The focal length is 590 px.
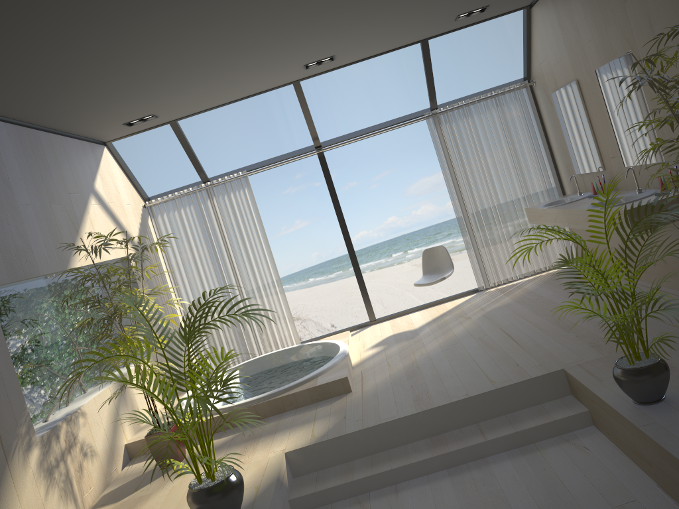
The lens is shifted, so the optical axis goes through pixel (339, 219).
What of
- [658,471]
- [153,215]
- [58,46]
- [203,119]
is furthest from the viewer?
[203,119]

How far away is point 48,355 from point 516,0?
5.00 m

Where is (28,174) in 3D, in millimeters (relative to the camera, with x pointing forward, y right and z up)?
(4416, -2337, 336)

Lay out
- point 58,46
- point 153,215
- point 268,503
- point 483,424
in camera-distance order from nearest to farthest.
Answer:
point 268,503
point 58,46
point 483,424
point 153,215

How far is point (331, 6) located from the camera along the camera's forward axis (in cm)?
416

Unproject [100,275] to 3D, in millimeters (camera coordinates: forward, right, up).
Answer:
(3932, -1601, -376)

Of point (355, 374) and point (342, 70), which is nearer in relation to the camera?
point (355, 374)

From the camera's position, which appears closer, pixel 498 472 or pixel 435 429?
pixel 498 472

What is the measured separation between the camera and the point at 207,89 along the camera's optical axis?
17.3ft

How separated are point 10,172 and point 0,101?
51 centimetres

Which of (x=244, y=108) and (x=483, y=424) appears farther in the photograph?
(x=244, y=108)

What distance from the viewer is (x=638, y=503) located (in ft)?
8.50

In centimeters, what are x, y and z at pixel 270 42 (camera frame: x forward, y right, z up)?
(452, -53, 136)

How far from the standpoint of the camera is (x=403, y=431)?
3.70 meters

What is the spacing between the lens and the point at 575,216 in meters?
4.98

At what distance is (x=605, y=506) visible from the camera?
2.64 m

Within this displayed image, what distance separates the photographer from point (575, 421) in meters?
3.40

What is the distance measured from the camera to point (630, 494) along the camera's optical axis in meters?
2.67

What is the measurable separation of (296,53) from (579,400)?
3439 mm

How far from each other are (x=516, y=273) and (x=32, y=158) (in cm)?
487

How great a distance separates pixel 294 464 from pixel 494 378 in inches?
55.6

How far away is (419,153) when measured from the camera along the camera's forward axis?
1671 centimetres

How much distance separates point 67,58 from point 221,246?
10.8 feet
